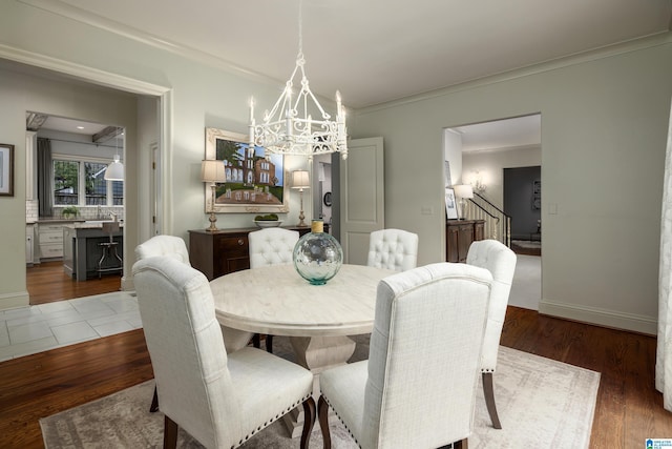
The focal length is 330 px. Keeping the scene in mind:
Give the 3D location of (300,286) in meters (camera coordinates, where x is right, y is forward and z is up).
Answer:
(-0.20, 1.93, -0.36)

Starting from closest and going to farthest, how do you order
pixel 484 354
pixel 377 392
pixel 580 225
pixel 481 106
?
1. pixel 377 392
2. pixel 484 354
3. pixel 580 225
4. pixel 481 106

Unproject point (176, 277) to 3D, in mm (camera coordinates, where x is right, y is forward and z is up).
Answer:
(-502, 1053, -166)

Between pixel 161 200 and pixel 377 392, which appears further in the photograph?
pixel 161 200

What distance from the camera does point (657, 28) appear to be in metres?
2.90

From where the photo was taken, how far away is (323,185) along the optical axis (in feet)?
29.9

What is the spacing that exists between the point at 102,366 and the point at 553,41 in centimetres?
471

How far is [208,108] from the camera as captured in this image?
355 cm

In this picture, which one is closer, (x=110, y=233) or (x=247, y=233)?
(x=247, y=233)

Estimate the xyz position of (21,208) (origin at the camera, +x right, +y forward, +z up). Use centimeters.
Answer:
(-374, 397, 19)

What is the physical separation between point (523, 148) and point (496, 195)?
136 cm

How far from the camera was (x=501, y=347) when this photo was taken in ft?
9.12

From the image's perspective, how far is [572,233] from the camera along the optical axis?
347 cm

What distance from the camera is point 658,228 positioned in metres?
3.02

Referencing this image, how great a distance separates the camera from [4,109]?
395 centimetres

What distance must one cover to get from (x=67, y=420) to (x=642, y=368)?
12.3 feet

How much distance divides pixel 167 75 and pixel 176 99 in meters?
0.22

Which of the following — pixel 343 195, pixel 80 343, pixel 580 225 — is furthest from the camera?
pixel 343 195

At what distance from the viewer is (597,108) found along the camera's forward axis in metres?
3.30

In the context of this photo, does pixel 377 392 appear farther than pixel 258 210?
No

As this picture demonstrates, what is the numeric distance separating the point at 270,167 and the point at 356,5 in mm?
2063

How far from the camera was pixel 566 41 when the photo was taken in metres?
3.11

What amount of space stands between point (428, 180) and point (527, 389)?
2913mm
